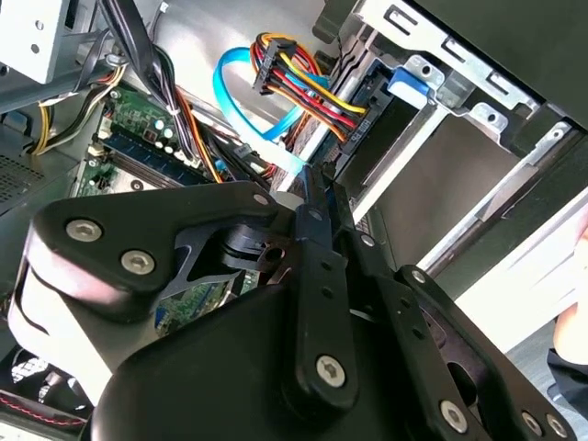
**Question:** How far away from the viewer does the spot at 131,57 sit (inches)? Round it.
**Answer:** 8 inches or so.

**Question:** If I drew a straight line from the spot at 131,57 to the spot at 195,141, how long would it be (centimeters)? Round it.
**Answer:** About 7 centimeters, straight-line.

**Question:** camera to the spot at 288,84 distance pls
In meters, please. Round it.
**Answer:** It's about 0.16 meters away.

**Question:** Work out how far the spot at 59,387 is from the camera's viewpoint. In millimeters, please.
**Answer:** It's about 316 millimeters away.

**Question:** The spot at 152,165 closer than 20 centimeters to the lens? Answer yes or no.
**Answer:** no

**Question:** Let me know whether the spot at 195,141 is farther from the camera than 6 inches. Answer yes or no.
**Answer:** yes

